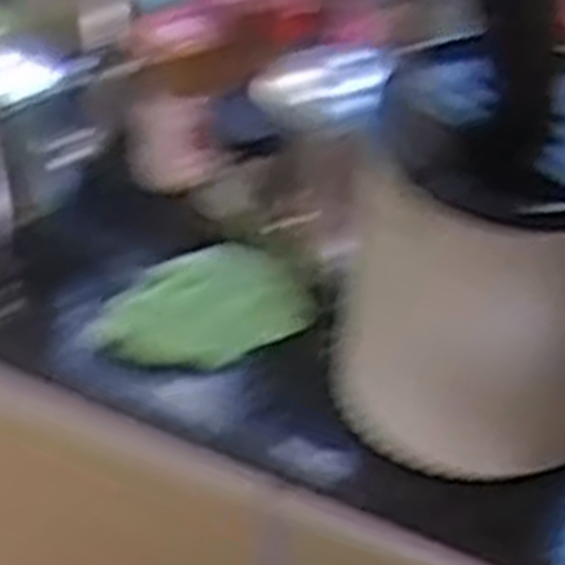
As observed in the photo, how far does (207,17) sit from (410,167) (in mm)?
349

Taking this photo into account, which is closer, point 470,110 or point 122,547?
point 470,110

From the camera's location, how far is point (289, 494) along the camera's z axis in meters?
0.842

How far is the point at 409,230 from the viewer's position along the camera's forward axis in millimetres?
721

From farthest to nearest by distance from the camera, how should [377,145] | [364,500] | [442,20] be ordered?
[442,20]
[364,500]
[377,145]

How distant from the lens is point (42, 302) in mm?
974

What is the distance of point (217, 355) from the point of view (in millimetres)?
902

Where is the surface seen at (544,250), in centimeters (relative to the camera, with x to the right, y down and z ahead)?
(14.2, -1.7, 71.4)

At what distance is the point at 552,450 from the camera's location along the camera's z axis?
0.828 metres

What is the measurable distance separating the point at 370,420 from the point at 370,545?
8.2 centimetres

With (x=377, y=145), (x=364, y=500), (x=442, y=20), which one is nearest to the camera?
(x=377, y=145)

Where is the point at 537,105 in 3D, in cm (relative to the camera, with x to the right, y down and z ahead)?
(14.8, -10.2, 76.9)

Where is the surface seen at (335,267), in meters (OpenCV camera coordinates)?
(0.037, -0.010, 0.917)

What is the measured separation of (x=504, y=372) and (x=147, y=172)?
0.351 metres

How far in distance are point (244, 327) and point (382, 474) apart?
15.8 centimetres

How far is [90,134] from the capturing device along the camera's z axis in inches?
38.00

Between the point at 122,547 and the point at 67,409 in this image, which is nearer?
the point at 67,409

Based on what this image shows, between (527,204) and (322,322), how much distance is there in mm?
269

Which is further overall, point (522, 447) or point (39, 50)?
point (39, 50)

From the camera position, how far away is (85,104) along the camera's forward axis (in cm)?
97.7

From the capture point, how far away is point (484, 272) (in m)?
0.730

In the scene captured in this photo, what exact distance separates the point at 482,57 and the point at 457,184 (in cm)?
11.7

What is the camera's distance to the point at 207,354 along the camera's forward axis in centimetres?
90.1
